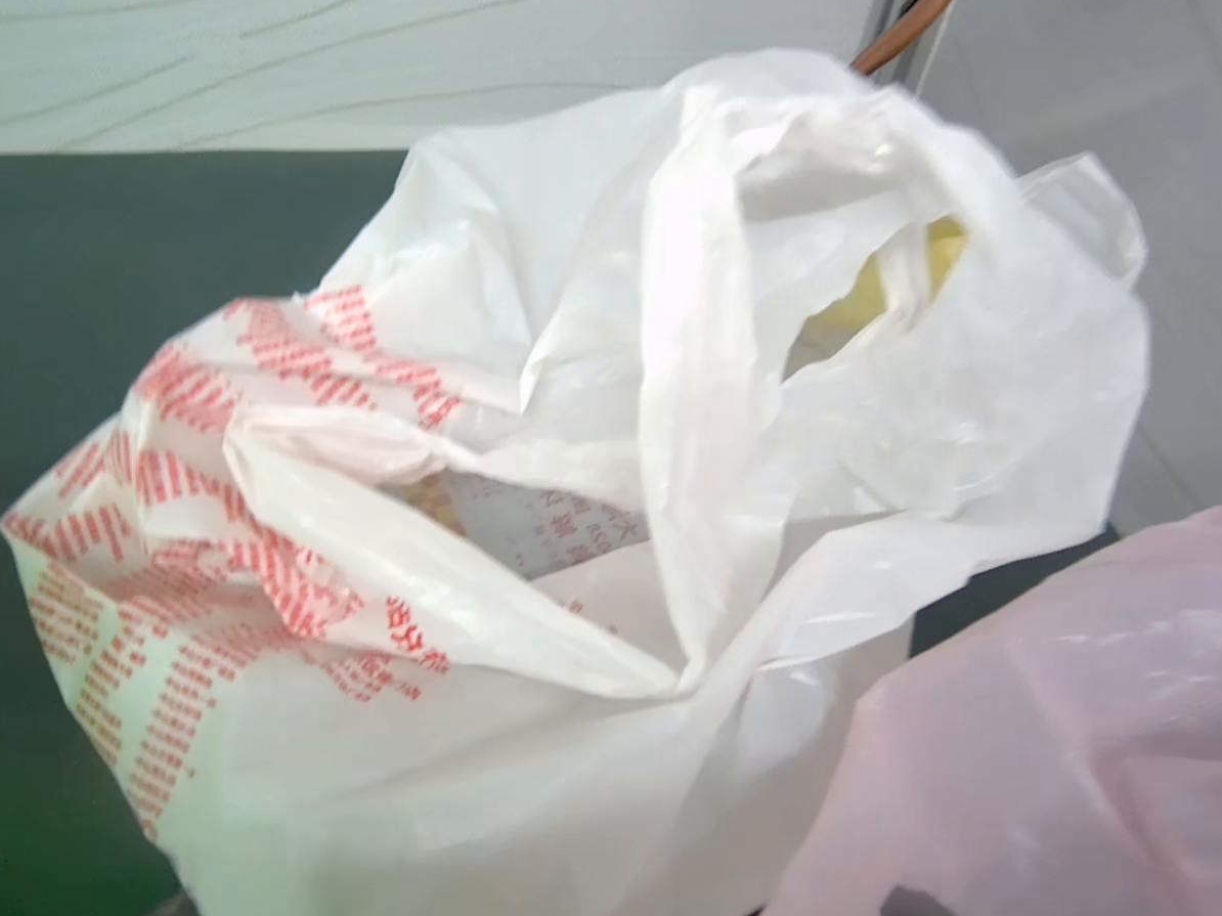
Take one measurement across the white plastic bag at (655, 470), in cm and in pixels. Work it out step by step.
Actual size ≈ 23.3 cm
Opposite edges: (168, 855), (1017, 185)
Apparent size = √((1017 - 168)² + (855 - 185)²) = 1082 px
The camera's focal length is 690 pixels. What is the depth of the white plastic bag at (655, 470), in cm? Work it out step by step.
Distance from the camera = focal length × actual size / apparent size = 690 × 23.3 / 1082 = 14.9 cm
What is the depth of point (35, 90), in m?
0.395
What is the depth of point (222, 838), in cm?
13.9
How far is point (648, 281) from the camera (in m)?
0.147
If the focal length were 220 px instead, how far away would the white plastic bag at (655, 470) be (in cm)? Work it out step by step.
Distance from the camera = focal length × actual size / apparent size = 220 × 23.3 / 1082 = 4.7 cm
